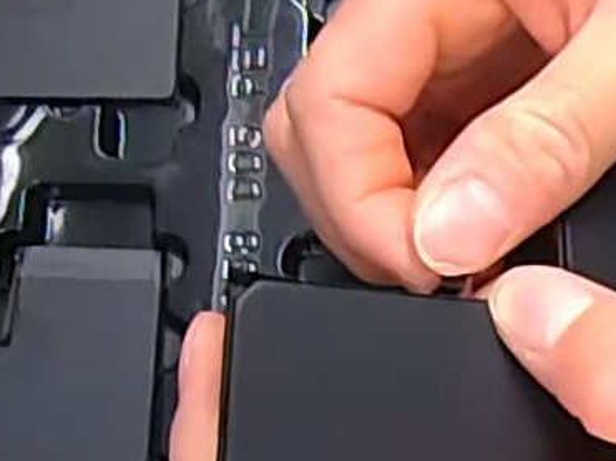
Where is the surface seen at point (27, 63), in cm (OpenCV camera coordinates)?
(-7.6, -4.5, 27.9)

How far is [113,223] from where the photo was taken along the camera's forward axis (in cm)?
27.3

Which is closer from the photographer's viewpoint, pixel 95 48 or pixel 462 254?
pixel 462 254

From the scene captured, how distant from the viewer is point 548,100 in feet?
0.53

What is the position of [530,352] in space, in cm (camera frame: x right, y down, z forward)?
(3.5, 1.9, 15.6)

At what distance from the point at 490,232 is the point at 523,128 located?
0.02 meters

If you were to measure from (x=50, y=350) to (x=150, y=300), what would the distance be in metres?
0.03

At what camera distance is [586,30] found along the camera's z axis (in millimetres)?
165

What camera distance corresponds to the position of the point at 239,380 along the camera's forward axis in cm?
14.8

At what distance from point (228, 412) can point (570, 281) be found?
59mm

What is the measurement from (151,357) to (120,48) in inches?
3.34

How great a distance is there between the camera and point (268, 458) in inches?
5.72

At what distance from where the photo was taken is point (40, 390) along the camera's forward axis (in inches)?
10.30

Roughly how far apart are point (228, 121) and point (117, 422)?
0.272 feet

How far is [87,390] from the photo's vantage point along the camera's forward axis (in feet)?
0.86

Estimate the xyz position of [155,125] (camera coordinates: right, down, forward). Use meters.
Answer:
(-0.042, -0.029, 0.283)

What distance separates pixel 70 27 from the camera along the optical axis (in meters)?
0.28

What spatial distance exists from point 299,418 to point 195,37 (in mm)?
155

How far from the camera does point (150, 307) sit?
0.869 feet

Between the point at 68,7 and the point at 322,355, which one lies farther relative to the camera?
the point at 68,7

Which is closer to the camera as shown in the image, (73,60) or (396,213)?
(396,213)
